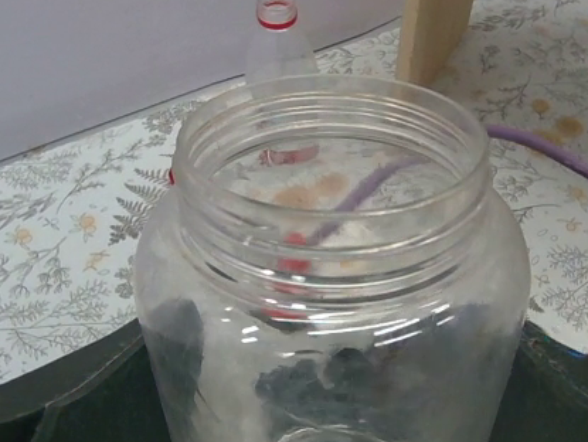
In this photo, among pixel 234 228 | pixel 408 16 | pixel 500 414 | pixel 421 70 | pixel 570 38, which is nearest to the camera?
pixel 234 228

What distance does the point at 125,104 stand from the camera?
62.0 cm

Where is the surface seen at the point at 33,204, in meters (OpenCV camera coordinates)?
(-0.247, -0.015, 0.549)

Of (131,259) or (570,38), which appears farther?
(570,38)

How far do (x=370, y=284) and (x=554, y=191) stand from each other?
19.99 inches

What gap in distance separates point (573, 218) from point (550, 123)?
122 mm

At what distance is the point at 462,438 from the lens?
0.284ft

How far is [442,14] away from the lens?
0.537m

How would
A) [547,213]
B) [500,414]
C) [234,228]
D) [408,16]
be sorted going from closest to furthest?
[234,228], [500,414], [408,16], [547,213]

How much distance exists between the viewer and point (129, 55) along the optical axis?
0.584 metres

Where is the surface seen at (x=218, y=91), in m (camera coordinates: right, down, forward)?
(-0.082, -0.144, 0.633)

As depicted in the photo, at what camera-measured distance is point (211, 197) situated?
0.244ft

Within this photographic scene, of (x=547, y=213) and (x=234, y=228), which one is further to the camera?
(x=547, y=213)

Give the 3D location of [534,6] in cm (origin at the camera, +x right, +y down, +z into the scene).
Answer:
(30.3, -27.0, 68.2)

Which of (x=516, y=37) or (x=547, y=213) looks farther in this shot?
(x=516, y=37)

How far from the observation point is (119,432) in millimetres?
97

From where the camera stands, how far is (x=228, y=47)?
0.627 m

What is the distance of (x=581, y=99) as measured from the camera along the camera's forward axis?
0.585 m

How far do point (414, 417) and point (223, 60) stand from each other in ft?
1.979

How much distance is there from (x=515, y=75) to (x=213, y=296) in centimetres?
62.0

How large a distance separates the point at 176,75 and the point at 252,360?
0.589 metres

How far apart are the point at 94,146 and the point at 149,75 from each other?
0.315 ft

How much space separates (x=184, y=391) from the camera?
94 mm
